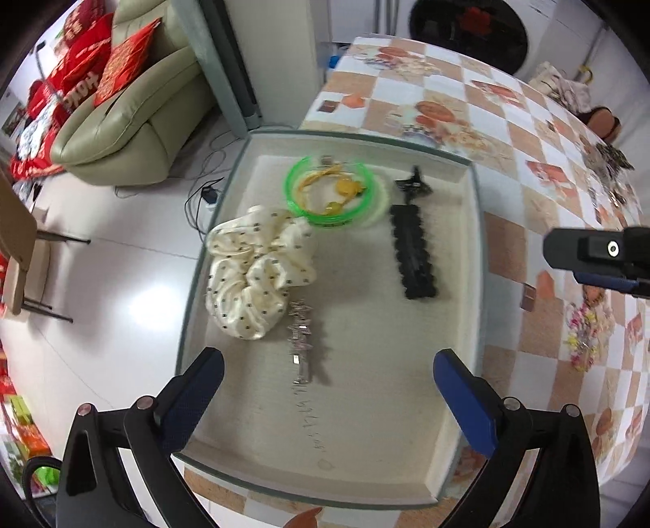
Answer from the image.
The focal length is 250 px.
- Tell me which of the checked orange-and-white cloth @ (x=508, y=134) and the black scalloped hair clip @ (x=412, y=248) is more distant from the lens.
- the checked orange-and-white cloth
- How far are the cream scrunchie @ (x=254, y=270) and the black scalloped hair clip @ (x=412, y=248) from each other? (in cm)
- about 12.3 centimeters
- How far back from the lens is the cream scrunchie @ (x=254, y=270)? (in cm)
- about 16.4 centimeters
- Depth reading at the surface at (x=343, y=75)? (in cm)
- about 27.3 centimeters
